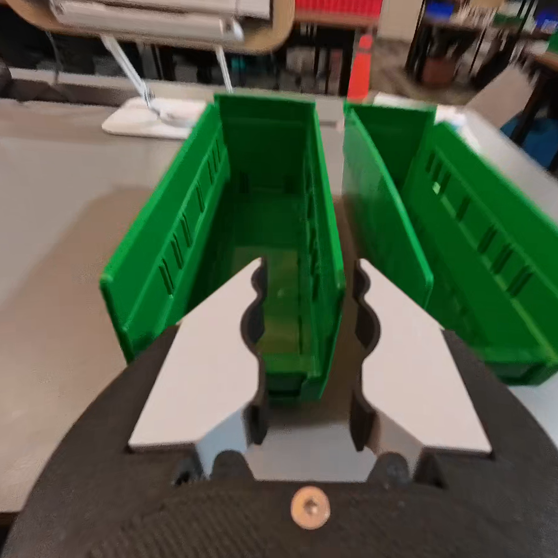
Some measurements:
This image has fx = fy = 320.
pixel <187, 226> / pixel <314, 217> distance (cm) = 8.9
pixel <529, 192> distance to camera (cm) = 42.8
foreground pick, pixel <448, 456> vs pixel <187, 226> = pixel <448, 456>
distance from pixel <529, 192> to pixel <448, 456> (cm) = 52.5
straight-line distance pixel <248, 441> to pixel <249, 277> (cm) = 5.8
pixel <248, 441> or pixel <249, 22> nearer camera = pixel <248, 441>
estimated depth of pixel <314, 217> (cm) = 23.5
